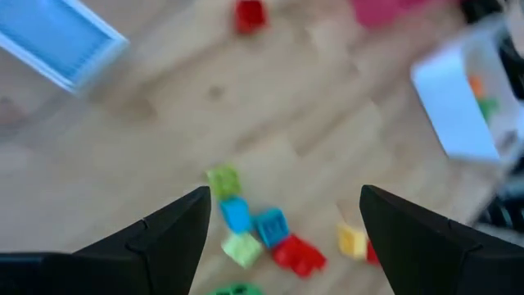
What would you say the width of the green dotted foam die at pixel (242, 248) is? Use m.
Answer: Probably around 0.039 m.
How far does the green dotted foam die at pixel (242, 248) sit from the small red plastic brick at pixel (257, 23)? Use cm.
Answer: Roughly 25.6 cm in a straight line.
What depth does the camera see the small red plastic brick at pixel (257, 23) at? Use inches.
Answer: Somewhere near 11.9 in.
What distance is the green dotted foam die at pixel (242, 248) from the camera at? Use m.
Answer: Maybe 0.299 m.
